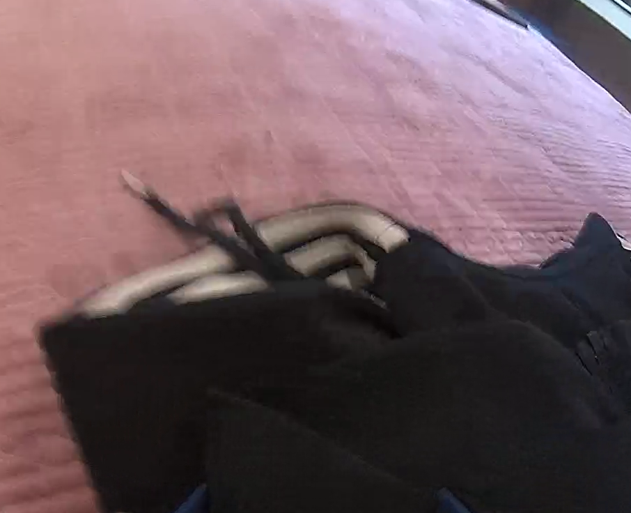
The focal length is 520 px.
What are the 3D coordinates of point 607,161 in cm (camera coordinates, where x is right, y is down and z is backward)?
(39.6, -14.8, -62.6)

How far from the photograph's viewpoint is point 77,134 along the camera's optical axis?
300mm

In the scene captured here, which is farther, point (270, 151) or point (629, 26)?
point (629, 26)

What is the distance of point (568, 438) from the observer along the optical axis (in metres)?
0.18

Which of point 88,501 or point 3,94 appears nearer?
point 88,501

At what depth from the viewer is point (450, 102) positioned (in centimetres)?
52.6

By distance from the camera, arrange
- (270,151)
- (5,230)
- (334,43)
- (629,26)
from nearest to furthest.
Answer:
(5,230) < (270,151) < (334,43) < (629,26)

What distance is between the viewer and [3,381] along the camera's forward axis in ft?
0.58

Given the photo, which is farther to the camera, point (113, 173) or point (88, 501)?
point (113, 173)

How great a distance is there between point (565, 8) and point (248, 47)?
200.0cm

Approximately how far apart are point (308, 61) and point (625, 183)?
1.437 ft

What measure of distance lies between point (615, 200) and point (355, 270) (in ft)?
1.44

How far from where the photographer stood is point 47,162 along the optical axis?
274 mm

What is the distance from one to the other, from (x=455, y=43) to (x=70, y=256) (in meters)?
0.68

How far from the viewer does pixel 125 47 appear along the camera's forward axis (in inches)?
15.80

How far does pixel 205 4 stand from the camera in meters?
0.52

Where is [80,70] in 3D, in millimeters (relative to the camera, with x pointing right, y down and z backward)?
(-180, -152, -356)

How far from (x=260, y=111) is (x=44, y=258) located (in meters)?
0.21

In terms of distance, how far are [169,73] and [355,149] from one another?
159 mm

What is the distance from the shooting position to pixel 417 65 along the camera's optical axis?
1.890 feet

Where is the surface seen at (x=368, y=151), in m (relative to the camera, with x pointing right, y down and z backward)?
(0.039, -0.080, -0.386)

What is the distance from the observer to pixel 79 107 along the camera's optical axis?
321 millimetres

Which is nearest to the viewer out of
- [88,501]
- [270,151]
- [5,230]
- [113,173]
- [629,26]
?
[88,501]
